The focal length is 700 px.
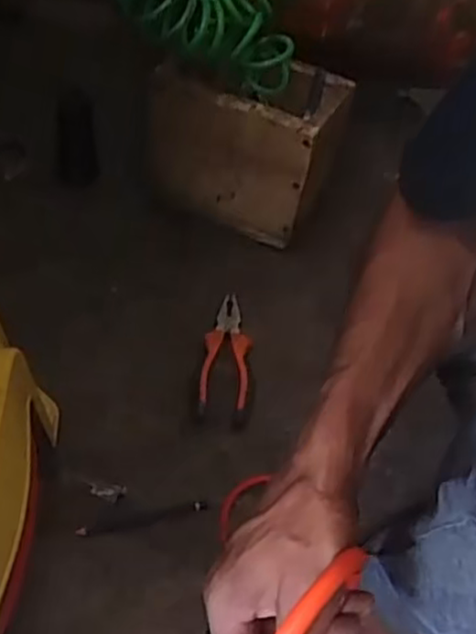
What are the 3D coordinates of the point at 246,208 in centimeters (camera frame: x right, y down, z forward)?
(1.0, -12.9, 84.4)

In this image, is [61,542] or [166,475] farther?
[166,475]

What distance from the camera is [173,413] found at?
692mm

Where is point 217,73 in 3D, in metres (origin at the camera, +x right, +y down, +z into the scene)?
(-0.022, -0.259, 0.767)

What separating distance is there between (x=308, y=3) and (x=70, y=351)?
493 millimetres

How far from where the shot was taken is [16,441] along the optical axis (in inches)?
20.23

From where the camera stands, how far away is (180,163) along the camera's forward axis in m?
0.889

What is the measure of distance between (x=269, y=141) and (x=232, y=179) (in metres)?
0.069

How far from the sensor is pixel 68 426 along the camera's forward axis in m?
0.655

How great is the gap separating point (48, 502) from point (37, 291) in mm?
235

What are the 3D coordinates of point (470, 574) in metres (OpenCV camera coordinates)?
(0.097, 0.108, 0.288)

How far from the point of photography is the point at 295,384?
0.744 meters

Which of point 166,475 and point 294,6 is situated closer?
point 166,475

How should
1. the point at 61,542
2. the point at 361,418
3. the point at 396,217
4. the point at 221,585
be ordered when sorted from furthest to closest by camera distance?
1. the point at 61,542
2. the point at 396,217
3. the point at 361,418
4. the point at 221,585

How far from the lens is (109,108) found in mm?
829

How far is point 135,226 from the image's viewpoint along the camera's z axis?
32.81 inches

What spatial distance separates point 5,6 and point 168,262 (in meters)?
0.526

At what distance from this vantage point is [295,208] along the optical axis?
823mm

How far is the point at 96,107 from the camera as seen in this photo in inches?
32.76

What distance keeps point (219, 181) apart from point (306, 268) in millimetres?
149

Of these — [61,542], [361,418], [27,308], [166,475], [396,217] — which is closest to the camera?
[361,418]

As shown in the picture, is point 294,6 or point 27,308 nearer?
point 27,308

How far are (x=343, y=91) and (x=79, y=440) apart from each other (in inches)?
20.03
